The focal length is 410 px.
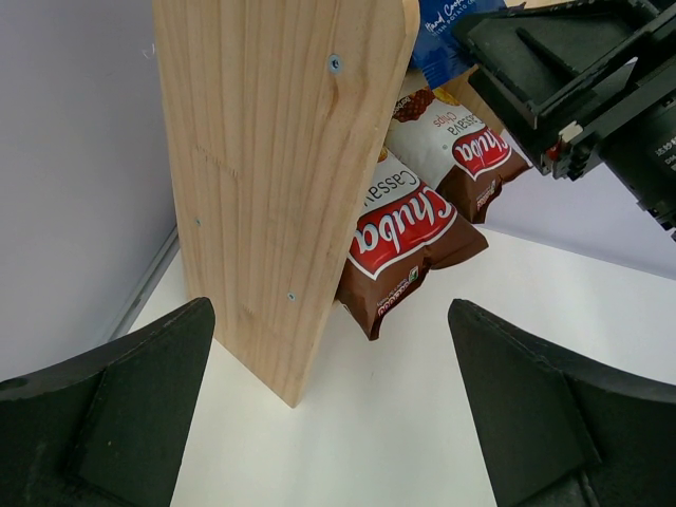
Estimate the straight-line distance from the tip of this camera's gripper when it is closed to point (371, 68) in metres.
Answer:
0.133

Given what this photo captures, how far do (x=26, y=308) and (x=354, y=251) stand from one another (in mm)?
339

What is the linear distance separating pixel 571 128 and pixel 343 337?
45.8cm

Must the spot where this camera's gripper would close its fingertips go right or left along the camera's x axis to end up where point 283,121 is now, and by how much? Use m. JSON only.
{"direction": "left", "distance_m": 0.035}

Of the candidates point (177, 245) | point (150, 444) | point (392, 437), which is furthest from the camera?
point (177, 245)

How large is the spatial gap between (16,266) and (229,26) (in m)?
0.307

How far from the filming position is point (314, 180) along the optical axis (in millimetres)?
281

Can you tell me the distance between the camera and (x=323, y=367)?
1.866 feet

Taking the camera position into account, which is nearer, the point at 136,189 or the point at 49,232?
the point at 49,232

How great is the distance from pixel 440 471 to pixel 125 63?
607mm

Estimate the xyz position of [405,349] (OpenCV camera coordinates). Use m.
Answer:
(0.097, 0.137, 0.614)

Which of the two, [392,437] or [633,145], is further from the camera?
[392,437]

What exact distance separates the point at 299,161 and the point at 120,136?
0.322 m

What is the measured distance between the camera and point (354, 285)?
0.351 m

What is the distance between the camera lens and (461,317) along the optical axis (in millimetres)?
140

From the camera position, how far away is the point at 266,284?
398 millimetres

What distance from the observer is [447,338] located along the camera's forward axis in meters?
0.640

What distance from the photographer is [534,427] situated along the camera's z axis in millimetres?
88

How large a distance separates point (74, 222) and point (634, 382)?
1.682 ft

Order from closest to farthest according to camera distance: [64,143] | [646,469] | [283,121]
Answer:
[646,469] → [283,121] → [64,143]

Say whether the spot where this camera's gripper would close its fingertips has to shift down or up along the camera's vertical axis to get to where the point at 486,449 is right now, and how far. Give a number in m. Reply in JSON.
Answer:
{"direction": "down", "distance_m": 0.036}

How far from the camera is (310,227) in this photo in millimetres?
311

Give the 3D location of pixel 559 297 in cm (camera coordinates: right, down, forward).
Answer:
(40.4, 7.3, 75.2)

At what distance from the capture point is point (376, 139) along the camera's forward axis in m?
0.239

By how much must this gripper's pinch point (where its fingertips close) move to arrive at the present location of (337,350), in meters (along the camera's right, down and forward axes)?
(-0.001, 0.114, 0.442)

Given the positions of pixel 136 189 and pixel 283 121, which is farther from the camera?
pixel 136 189

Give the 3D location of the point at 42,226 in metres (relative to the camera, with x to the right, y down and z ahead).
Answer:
(-0.293, -0.030, 0.401)
